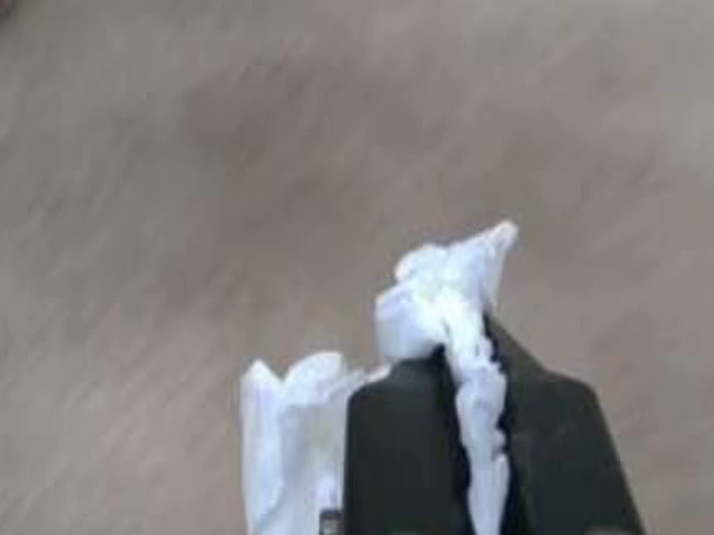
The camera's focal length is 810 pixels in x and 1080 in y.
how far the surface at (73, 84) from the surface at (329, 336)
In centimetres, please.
approx. 16.5 centimetres

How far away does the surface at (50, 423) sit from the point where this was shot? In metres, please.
approx. 0.307 metres

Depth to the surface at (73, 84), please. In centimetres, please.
approx. 39.7 centimetres

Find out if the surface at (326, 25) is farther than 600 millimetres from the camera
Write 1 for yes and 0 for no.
0

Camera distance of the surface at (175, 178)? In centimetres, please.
approx. 37.3 centimetres

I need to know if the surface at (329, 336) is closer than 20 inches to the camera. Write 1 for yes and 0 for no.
1

